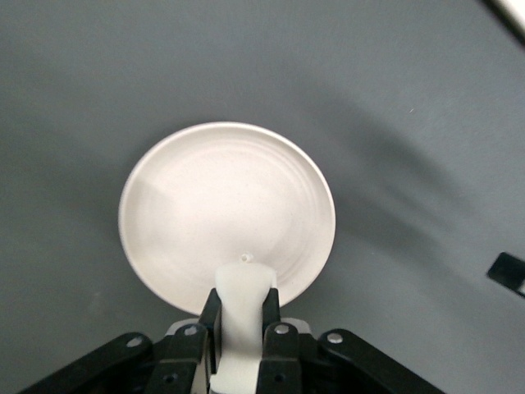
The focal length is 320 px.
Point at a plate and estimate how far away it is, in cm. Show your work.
Pixel: (225, 209)
Opposite edges: (119, 228), (333, 204)
Span in the image = √((333 − 119)² + (228 − 204)²) = 215 px
Real span ≈ 19.8 cm
Distance = focal length × real span ÷ span in the image = 320 × 19.8 ÷ 215 = 29.5 cm
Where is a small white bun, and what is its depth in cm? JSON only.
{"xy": [244, 295], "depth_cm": 14.6}
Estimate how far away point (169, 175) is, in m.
0.294
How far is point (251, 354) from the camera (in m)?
0.138
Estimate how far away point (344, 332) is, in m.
0.112
